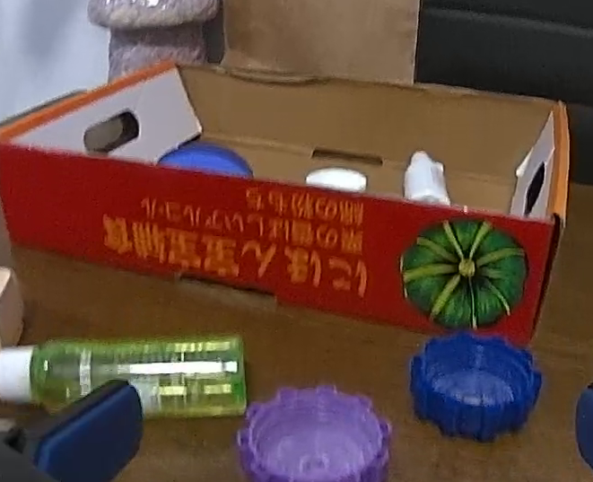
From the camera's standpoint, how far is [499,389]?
265mm

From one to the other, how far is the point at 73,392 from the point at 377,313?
152 millimetres

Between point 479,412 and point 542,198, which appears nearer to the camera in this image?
point 479,412

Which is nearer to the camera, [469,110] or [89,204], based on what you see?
[89,204]

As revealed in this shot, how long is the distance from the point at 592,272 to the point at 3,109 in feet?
2.665

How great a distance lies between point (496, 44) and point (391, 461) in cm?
36.9

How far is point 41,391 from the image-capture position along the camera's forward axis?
25.3cm

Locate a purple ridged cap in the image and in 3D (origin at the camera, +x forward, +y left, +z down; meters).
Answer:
(316, 443), at (0.230, -0.006, 0.072)

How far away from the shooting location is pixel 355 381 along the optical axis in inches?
11.45

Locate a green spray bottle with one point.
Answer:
(132, 372)

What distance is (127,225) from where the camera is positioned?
1.185 feet

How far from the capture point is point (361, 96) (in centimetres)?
51.6

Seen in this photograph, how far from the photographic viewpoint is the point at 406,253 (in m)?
0.306

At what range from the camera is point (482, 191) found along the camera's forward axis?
1.591ft

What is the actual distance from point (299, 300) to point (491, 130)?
0.235m

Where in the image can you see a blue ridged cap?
(475,385)

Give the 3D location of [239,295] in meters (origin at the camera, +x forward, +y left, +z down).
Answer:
(0.354, 0.031, 0.029)

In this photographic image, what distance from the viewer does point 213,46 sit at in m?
0.698

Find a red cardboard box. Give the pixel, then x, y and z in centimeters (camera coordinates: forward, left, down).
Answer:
(271, 246), at (33.2, 1.3, 0.3)

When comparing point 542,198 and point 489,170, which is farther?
point 489,170

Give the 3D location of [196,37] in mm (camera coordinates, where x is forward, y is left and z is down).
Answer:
(648, 104, -204)
